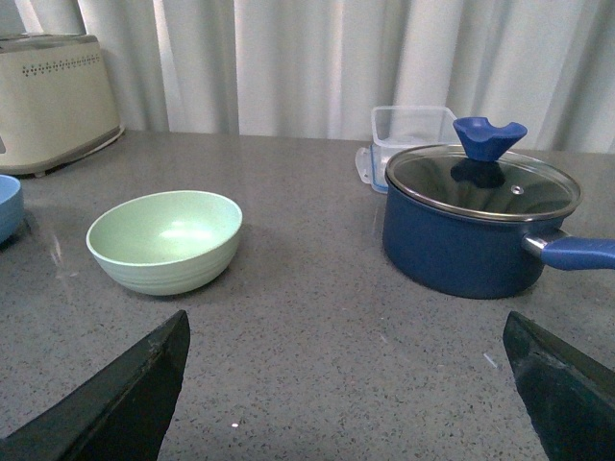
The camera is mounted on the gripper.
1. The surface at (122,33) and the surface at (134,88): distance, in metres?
Best guess: 0.101 metres.
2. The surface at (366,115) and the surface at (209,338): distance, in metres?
Best guess: 0.563 metres.
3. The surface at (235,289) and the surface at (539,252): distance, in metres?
Best guess: 0.260 metres.
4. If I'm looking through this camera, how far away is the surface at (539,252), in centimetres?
29.8 centimetres or so.
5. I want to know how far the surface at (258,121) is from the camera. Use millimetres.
Its depth is about 771 millimetres.
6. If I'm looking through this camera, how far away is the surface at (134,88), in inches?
The depth is 30.2 inches.
